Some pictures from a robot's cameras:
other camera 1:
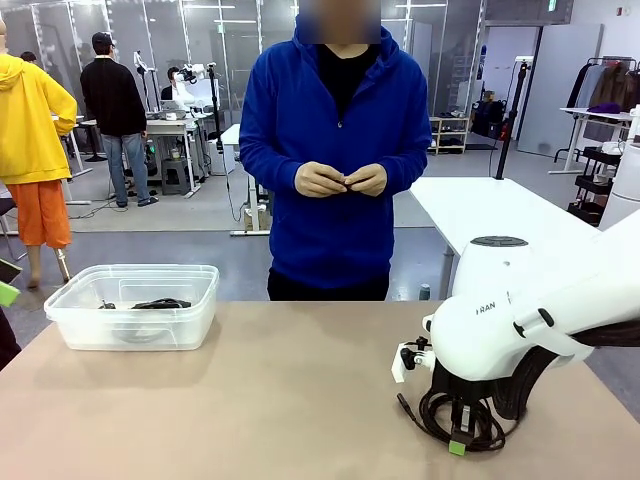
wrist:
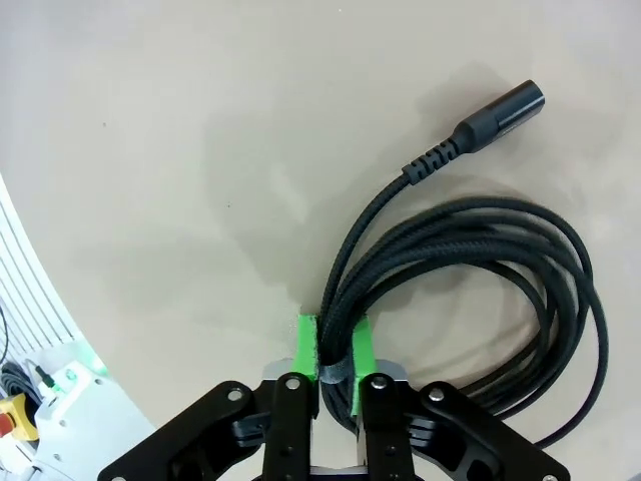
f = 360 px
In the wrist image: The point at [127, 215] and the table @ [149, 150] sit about 3.2 centimetres from each other.
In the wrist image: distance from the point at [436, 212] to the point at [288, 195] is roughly 5.5 centimetres
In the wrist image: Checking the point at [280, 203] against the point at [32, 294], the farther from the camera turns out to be the point at [32, 294].
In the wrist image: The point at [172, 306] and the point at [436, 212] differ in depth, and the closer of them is the point at [436, 212].
